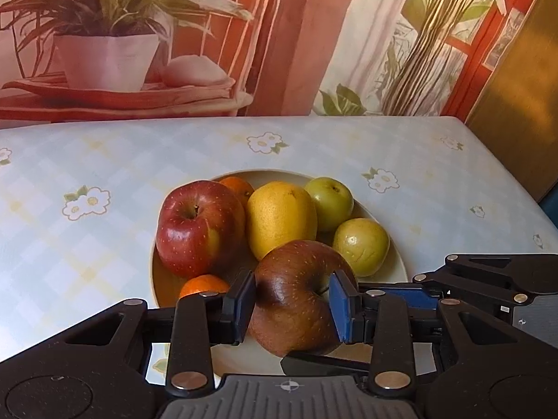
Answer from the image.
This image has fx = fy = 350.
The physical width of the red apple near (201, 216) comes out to 5.9 cm.
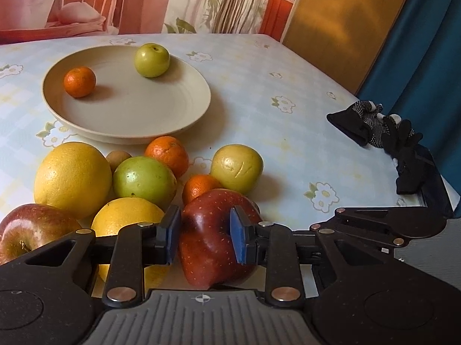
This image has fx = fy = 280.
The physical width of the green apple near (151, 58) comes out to 4.7 cm.
